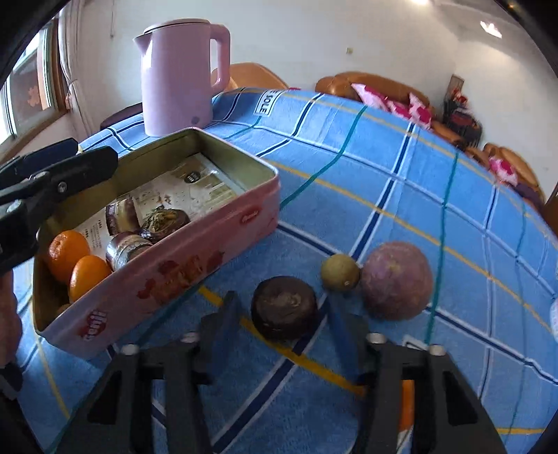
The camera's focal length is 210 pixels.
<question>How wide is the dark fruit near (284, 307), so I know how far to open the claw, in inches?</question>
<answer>1.4 in</answer>
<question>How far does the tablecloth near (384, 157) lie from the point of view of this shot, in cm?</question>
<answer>24.6 cm</answer>
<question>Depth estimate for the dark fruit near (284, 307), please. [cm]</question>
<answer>10.7 cm</answer>
